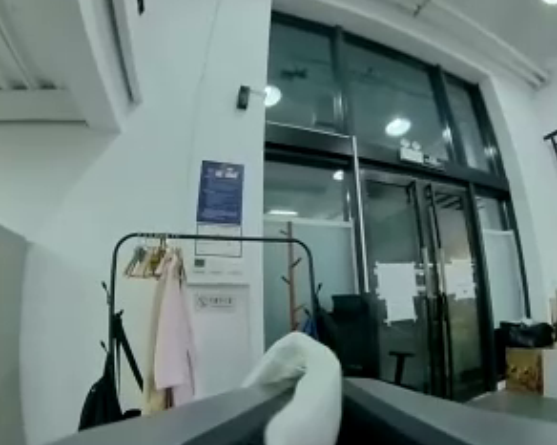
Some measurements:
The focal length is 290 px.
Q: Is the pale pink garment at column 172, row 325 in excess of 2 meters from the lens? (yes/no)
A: no
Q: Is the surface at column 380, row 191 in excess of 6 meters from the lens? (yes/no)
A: no
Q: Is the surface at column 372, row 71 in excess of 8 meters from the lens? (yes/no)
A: no
